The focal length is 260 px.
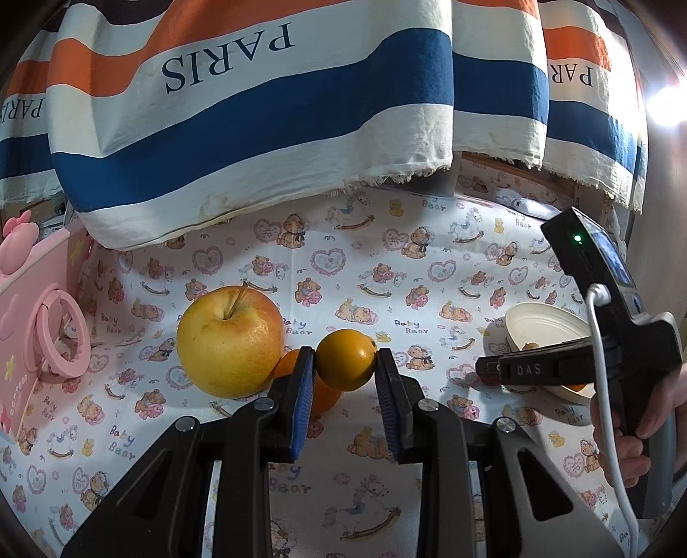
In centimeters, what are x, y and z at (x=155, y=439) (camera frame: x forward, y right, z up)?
(13.5, -14.0, -11.4)

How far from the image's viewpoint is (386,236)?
0.269m

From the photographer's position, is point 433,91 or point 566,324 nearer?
point 433,91

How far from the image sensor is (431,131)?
147 millimetres

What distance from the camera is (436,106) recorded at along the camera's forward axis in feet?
0.455

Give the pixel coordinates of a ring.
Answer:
[43, 335]

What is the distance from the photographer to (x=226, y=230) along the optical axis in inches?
9.70

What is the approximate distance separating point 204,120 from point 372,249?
20.9cm

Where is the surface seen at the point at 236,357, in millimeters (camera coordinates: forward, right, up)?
(156, -68, -46)

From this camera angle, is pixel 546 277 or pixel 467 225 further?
pixel 546 277

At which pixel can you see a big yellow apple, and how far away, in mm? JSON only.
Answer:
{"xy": [229, 341], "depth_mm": 156}

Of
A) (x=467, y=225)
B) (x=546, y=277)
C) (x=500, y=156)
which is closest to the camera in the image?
(x=500, y=156)

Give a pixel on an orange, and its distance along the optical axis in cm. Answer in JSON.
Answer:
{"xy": [324, 397], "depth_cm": 16.9}

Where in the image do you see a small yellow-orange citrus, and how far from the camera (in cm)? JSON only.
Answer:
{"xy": [346, 365], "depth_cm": 10.7}

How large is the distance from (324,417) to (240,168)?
0.670ft

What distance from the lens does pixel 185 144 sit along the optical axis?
0.566 feet

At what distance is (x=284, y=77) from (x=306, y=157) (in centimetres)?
7.6

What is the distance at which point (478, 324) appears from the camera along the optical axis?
30.7 cm

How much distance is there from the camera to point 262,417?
68 mm

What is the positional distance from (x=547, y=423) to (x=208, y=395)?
11.82 inches

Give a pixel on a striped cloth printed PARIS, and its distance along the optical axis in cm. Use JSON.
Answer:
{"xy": [257, 128], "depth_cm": 17.5}

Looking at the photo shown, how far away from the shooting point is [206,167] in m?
0.180
